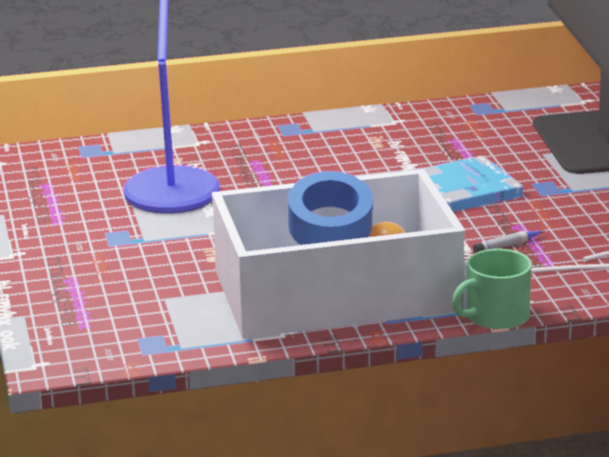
[request] quick check: the surface at (571, 116) or the mug seen at (496, 289) closer to cam?
[reply] the mug seen at (496, 289)
[request] What's the distance from my viewpoint to the surface at (234, 248)?
[reply] around 255 cm
[request] what's the real distance the marker seen at (505, 241) to the mug seen at (496, 289)
[reply] around 24 cm
[request] Need to know the nearer one: the surface at (538, 18) or the marker seen at (505, 241).
[reply] the marker seen at (505, 241)
[request] Along the viewing direction, how far away is the surface at (323, 193)?
[reply] around 266 cm
[request] What depth does the camera see the surface at (594, 277) at?
[reply] around 270 cm
[request] please estimate depth for the surface at (560, 135)
[reply] around 312 cm
